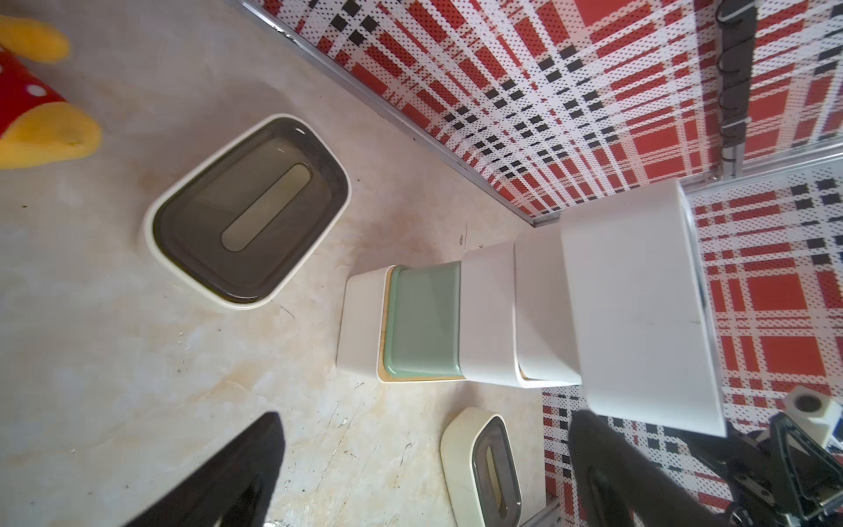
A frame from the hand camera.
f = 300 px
- Left of the end effector or right of it, where's the dark olive lid at (238, 225)? Tell me briefly.
- Left.
- What's the forward offset of the dark olive lid at (238, 225) from the fingertips along the tool axis? Round it. Tell me briefly.
- Approximately 20 centimeters.
